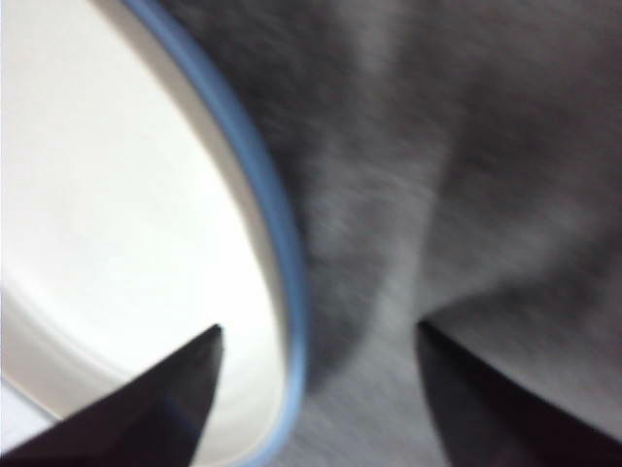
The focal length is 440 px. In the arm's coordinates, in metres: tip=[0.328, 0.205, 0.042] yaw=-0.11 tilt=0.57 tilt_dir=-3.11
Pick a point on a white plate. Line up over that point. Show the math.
White plate: at (117, 194)
Spot straight below the gripper: (349, 309)
Offset right in the picture ≈ -0.076 m
Offset up in the picture ≈ 0.028 m
Picture right, in the arm's axes = (cos(yaw), sin(yaw)) = (cos(-0.11), sin(-0.11)) = (0.994, -0.110)
Picture up, in the arm's axes = (-sin(yaw), cos(yaw)) = (0.110, 0.994)
Move = offset right × picture right + offset up × picture up = -0.076 × (0.994, -0.110) + 0.028 × (0.110, 0.994) = (-0.072, 0.036) m
Target = tip + move = (0.328, 0.205) + (-0.072, 0.036) = (0.256, 0.241) m
Length of the move = √((-0.072)² + 0.036²) = 0.080 m
Lined up already (within 0.02 m)? 0.080 ≥ 0.02, so no
